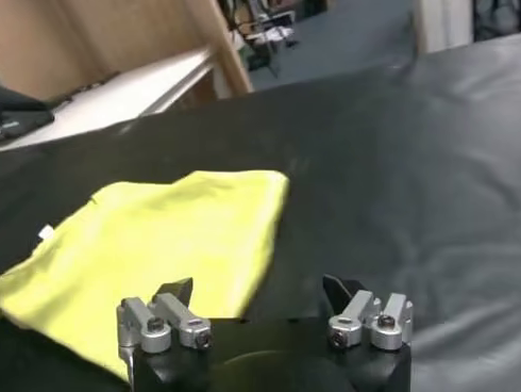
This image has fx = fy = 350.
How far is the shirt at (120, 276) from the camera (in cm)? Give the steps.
Physical size ≈ 26.9 cm
Opposite edges: (20, 326), (286, 195)
Size in the image = sqrt((286 - 20)^2 + (326 - 195)^2) = 297 px
Distance = focal length * physical size / size in the image = 350 * 26.9 / 297 = 31.7 cm
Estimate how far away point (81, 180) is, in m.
0.62
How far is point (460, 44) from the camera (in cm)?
96.8
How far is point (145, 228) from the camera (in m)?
0.35
